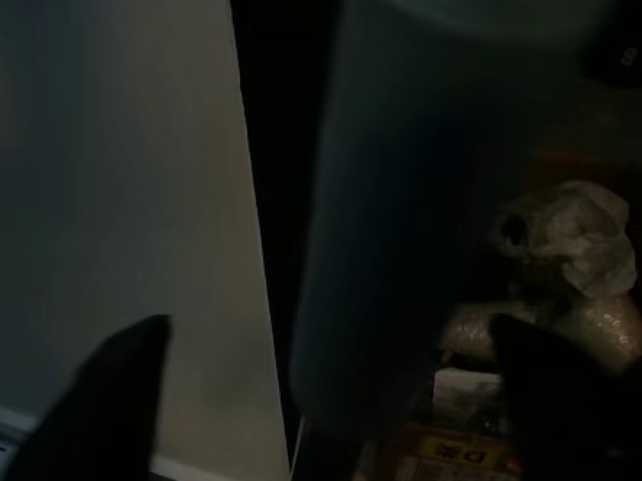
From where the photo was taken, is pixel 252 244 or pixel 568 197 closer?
pixel 252 244

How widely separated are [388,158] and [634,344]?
658 millimetres

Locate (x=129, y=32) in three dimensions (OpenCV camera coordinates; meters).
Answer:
(-0.072, -0.078, 0.222)

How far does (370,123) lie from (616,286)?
628 millimetres

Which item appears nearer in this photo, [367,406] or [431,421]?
[367,406]

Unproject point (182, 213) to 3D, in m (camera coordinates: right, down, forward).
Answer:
(-0.068, -0.013, 0.289)

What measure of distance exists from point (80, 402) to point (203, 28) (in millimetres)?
163

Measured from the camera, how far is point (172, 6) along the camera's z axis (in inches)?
8.20

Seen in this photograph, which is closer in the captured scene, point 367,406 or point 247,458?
point 367,406

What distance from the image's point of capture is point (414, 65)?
0.208 feet

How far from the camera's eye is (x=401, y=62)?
6.3 centimetres

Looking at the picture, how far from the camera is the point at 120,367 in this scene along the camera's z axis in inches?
3.49

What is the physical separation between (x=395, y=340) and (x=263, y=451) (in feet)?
1.441

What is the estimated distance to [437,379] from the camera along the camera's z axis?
2.112 ft

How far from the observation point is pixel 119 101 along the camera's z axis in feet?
0.816

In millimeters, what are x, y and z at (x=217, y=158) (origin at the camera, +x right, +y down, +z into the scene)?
(-45, -35, 254)

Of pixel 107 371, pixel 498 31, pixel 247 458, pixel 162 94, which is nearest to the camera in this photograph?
pixel 498 31

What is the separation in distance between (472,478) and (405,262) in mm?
592

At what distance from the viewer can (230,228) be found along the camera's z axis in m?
0.286

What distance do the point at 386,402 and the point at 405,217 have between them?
0.040 metres

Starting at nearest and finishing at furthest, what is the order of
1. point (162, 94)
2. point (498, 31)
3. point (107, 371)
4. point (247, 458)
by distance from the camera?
point (498, 31)
point (107, 371)
point (162, 94)
point (247, 458)

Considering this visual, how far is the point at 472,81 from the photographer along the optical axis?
0.064 m

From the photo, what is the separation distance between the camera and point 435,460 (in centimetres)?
58.6
